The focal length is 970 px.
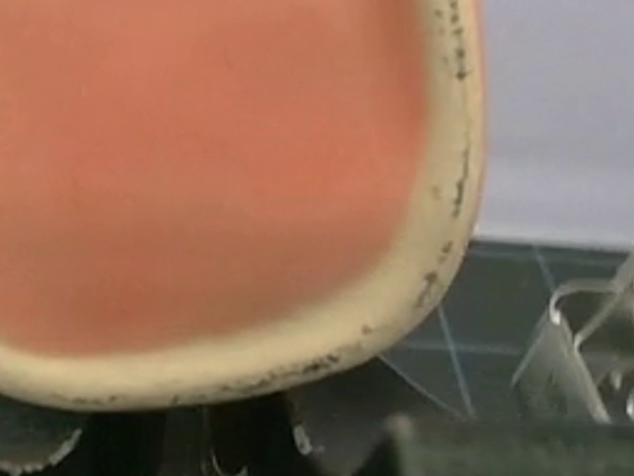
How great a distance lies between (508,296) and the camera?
13.3 cm

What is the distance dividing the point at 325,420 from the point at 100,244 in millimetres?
24

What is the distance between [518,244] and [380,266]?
83.4 centimetres

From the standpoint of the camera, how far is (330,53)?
70 millimetres

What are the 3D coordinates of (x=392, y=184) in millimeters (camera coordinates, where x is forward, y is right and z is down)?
(76, 6, -4)

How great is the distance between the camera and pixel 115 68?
68mm

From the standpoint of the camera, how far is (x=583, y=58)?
808 millimetres

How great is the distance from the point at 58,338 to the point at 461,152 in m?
0.035

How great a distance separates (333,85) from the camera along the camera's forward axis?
0.072m

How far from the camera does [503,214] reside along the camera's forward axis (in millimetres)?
914

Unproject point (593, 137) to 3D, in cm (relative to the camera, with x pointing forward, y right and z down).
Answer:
(87.0, 23.9, -8.9)

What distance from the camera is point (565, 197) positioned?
2.995ft

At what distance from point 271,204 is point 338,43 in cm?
1.3

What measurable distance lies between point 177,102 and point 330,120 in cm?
1.2

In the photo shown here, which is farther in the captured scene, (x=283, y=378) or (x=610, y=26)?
(x=610, y=26)

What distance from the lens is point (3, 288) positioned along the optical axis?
7.5 cm

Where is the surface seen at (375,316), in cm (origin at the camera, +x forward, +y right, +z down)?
(8.0, 0.4, 0.6)

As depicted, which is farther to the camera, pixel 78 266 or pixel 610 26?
pixel 610 26

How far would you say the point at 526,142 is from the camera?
0.864 metres

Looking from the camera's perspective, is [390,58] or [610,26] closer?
[390,58]
